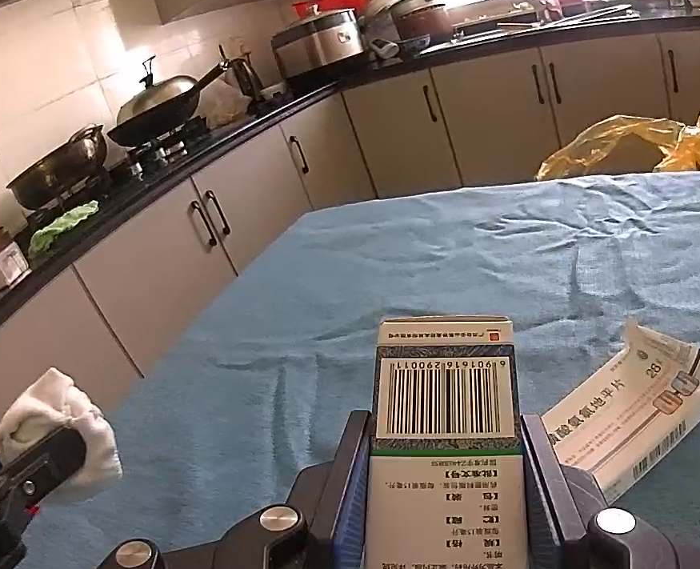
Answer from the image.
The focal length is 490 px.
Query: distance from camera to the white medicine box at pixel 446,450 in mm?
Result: 103 mm
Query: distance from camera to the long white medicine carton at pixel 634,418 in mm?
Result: 186 mm
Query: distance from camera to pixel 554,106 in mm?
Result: 1340 mm
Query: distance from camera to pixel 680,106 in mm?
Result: 1119 mm
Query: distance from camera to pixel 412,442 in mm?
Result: 107 mm
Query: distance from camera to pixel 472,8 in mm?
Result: 1776 mm
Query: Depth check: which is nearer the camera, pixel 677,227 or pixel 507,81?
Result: Pixel 677,227
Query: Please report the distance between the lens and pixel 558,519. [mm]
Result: 72 mm
